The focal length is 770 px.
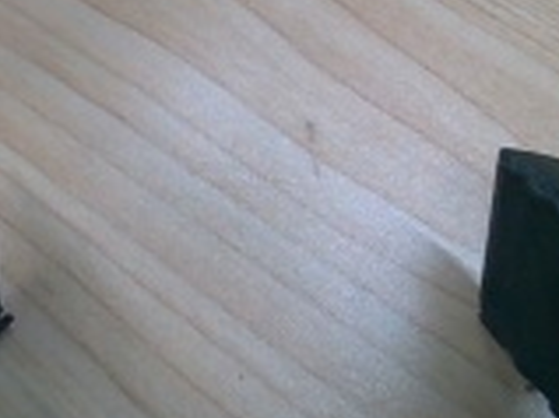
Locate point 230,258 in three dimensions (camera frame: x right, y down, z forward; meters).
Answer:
(-0.007, 0.007, 0.109)

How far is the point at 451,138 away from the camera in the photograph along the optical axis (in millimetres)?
122

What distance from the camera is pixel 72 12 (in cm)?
12.5

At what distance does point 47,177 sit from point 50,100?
0.55 inches

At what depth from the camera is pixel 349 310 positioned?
108 mm

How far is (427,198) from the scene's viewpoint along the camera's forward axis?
0.382 ft

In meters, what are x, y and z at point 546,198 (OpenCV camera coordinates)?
(0.027, -0.001, 0.081)

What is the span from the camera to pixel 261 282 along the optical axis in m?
0.108

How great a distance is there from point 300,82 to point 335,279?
0.110ft

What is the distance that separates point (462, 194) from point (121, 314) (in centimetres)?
5.3

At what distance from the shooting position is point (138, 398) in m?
0.099

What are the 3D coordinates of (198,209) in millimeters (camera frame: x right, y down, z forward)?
(-12, 0, 111)

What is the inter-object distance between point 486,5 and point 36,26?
0.077 meters

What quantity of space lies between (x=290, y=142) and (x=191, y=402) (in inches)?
1.64

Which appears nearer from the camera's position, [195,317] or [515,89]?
[195,317]

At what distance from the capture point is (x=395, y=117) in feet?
0.402

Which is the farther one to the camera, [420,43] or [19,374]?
[420,43]

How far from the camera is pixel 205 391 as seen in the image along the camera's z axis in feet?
0.329

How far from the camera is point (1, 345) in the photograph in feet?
0.326

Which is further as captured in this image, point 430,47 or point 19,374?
point 430,47
